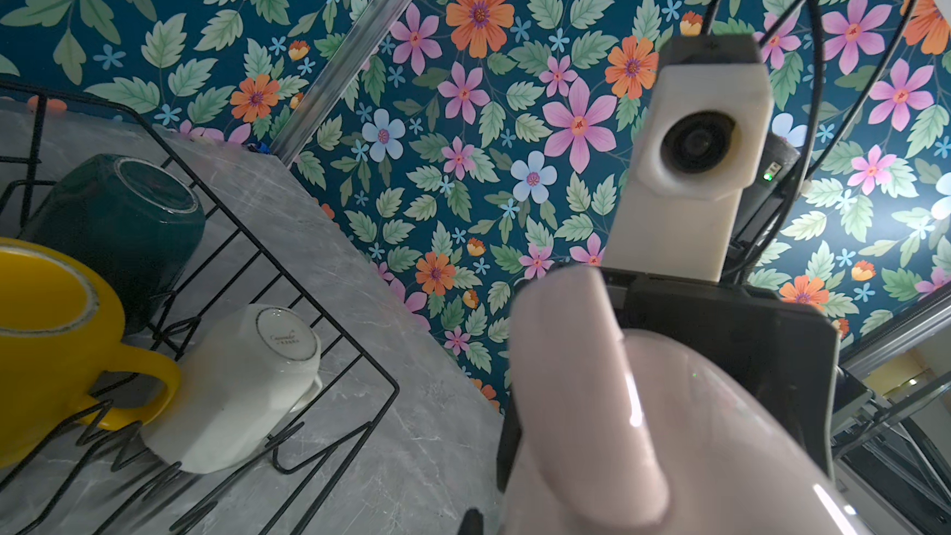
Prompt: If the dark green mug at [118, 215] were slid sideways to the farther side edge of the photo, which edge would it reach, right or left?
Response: right

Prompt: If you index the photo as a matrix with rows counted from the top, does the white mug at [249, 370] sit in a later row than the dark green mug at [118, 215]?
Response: yes

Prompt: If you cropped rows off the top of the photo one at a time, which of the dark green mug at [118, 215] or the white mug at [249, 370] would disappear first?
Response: the dark green mug

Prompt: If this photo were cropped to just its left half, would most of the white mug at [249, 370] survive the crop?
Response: yes

